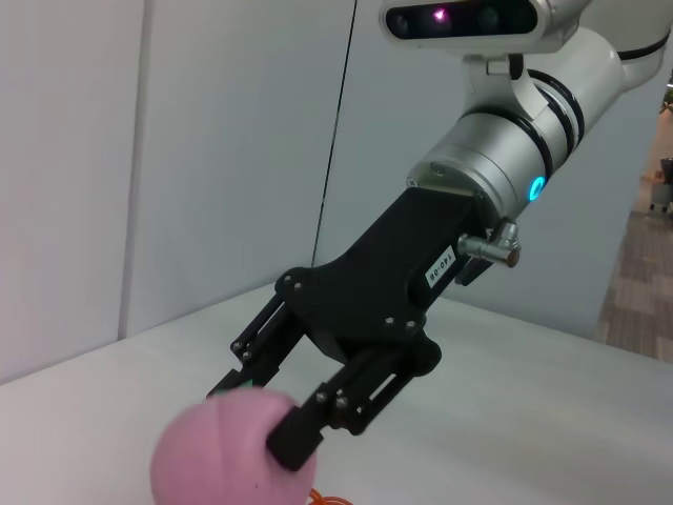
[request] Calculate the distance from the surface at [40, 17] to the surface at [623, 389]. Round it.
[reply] 67 centimetres
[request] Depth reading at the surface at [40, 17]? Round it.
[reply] 44 centimetres
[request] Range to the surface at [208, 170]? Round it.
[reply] 68 centimetres
